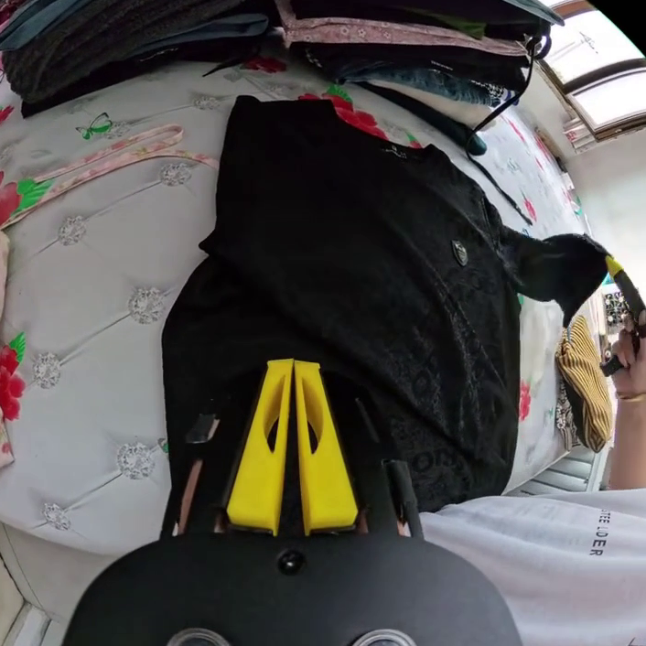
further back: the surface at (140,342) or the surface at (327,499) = the surface at (140,342)
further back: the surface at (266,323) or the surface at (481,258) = the surface at (481,258)
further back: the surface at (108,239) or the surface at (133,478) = the surface at (108,239)
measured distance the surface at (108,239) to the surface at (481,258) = 18.2 in
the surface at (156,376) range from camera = 6.8 in
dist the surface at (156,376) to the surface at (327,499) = 6.9 in
